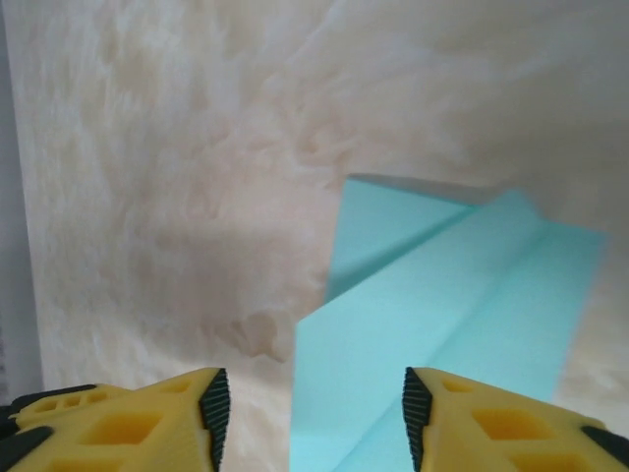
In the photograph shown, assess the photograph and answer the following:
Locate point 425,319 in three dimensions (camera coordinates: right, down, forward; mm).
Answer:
(41, 29, 144)

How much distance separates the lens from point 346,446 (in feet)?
0.569

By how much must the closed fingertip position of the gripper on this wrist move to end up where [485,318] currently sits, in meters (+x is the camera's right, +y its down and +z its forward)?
(0.058, -0.008, 0.040)

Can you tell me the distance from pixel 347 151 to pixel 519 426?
124 millimetres

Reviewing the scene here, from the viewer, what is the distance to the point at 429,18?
138 millimetres

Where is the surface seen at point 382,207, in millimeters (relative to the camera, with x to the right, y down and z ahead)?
(28, -13, 158)

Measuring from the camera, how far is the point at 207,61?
0.753 ft

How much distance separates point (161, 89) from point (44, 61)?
0.948 feet

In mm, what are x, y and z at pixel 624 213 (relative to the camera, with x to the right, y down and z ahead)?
(86, -7, 106)

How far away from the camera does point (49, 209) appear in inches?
18.77

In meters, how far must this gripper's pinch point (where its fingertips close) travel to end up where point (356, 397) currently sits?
0.082

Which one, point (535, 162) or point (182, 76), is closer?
point (535, 162)

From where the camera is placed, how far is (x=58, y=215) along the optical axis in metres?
0.454

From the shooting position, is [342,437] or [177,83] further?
[177,83]

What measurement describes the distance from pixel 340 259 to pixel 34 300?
62.3 centimetres

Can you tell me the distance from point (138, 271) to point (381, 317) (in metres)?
0.239

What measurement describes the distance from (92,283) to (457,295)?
0.379 metres

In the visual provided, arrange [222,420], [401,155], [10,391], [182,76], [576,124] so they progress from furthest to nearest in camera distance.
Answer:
[10,391] > [182,76] > [401,155] > [576,124] > [222,420]

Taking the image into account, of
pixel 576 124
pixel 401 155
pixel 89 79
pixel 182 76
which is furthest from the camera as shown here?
pixel 89 79

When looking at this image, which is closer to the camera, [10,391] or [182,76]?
[182,76]

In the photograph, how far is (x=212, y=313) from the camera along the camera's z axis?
0.248 metres

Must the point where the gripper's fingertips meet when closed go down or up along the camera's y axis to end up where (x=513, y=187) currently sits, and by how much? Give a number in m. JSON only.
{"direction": "up", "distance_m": 0.052}

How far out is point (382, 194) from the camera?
0.157 m

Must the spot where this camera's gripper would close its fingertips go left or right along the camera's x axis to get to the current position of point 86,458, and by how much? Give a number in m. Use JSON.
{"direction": "left", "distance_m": 0.035}

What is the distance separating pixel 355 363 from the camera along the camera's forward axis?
6.49 inches

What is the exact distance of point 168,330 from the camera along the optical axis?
0.956ft

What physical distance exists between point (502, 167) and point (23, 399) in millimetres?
259
